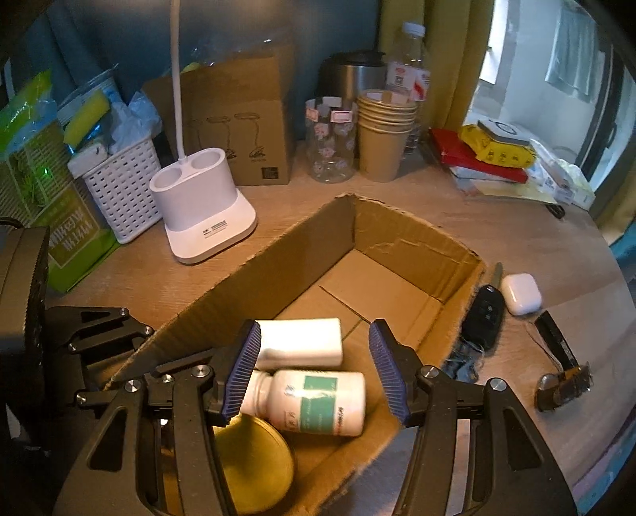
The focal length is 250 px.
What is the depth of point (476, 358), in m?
0.16
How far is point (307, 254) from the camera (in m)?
0.19
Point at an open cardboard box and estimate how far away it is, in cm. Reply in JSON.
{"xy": [413, 238], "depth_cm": 18.2}
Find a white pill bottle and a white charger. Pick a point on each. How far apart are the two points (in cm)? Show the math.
White pill bottle: pixel (314, 401), depth ≈ 11.8 cm
White charger: pixel (300, 347), depth ≈ 13.5 cm
Difference in the image plane ≈ 2.7 cm
Depth difference = 13.5 − 11.8 = 1.7 cm
Distance = √(difference in the image plane² + depth difference²) = √(2.7² + 1.7²) = 3.2 cm
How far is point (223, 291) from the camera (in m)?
0.15
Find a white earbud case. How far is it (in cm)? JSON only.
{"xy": [521, 294], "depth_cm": 17.8}
